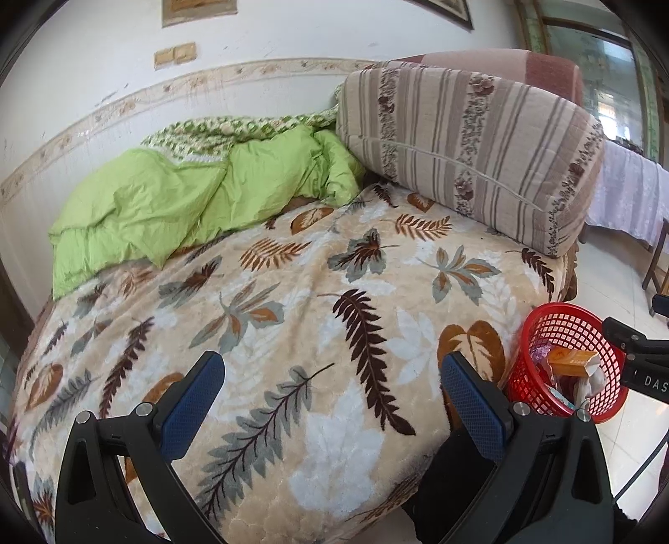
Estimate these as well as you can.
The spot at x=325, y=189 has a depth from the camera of 81.2 centimetres.
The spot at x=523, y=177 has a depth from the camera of 36.4 centimetres.
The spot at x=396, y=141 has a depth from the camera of 62.3 centimetres.
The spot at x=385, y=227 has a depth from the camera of 57.3 centimetres.
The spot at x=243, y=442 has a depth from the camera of 20.7 centimetres.
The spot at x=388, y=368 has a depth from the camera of 27.0 centimetres.
